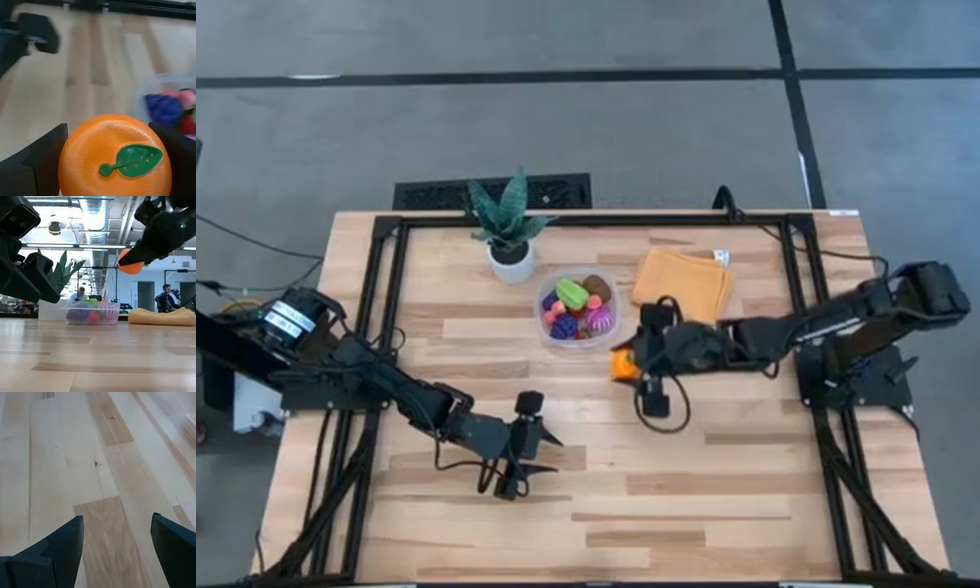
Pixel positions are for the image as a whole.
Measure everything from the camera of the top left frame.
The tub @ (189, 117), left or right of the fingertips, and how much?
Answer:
Right 12.2 centimetres
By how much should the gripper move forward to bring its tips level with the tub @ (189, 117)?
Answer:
Around 11.9 centimetres
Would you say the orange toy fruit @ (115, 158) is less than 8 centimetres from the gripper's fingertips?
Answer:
Yes
